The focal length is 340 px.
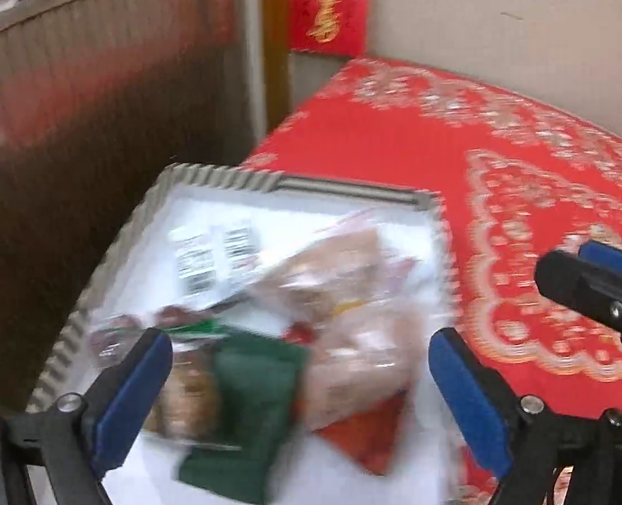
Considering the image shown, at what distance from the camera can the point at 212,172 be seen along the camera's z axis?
27.1 cm

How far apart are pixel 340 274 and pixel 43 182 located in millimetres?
343

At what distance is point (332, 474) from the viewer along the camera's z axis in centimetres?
15.4

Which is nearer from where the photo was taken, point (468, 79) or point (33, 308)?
point (33, 308)

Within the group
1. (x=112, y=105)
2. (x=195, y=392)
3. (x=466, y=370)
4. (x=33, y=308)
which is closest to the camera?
(x=466, y=370)

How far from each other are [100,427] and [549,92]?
0.819 meters

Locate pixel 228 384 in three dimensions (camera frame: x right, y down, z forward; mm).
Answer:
(-42, 68, 164)

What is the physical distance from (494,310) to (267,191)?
202 mm

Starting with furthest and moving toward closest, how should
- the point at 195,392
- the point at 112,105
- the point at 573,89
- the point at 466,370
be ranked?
the point at 573,89 > the point at 112,105 > the point at 195,392 > the point at 466,370

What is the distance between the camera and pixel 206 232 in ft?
0.818

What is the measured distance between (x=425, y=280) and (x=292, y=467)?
148 millimetres

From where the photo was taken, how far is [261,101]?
68.8 cm

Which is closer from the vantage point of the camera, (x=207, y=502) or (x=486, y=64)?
(x=207, y=502)

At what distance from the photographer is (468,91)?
0.515 m

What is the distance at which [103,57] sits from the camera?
306mm

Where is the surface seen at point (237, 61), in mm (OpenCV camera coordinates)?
(-145, -383, 602)

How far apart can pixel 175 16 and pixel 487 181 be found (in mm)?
481

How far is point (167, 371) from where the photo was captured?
0.103m

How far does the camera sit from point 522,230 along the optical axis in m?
0.285

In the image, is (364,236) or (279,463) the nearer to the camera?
(279,463)

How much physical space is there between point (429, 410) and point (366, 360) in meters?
0.071

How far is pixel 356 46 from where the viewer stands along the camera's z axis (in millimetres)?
595

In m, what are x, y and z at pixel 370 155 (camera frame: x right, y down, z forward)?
(0.064, -0.103, 0.352)
